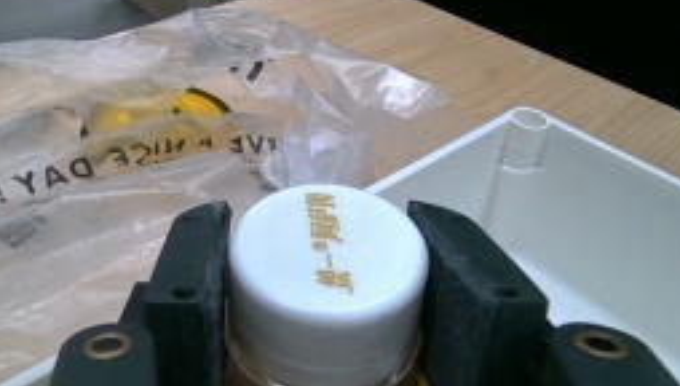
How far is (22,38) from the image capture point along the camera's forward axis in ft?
5.58

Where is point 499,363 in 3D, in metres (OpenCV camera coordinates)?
(0.019, 0.021, 0.073)

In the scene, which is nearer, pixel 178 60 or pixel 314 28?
pixel 178 60

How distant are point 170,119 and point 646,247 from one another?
255 mm

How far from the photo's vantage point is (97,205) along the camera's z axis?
0.19 metres

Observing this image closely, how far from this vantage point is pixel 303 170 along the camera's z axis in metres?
0.33

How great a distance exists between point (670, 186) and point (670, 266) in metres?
0.04

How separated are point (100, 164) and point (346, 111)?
0.14 meters

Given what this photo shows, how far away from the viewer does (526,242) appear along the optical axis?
32.1 cm

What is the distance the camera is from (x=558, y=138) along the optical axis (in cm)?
29.2

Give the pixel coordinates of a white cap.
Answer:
(327,247)

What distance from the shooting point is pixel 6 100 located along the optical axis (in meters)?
0.30

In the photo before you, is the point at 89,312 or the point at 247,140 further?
the point at 247,140

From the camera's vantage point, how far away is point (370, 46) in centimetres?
52.4

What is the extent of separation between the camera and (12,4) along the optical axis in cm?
188.4

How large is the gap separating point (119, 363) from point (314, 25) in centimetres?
52.2

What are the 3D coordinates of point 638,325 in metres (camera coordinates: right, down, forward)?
(0.139, 0.063, 0.292)

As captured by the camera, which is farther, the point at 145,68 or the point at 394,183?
the point at 145,68
